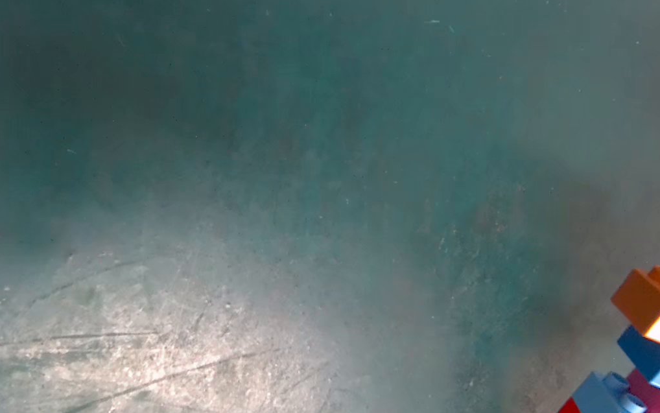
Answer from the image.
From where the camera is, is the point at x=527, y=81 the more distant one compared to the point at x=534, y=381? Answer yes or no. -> no
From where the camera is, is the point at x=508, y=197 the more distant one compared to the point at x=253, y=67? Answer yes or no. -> yes
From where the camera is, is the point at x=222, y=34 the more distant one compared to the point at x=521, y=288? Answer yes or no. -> no
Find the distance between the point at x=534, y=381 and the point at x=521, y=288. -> 6.3 cm
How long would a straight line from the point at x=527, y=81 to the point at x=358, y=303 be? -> 12.9 cm
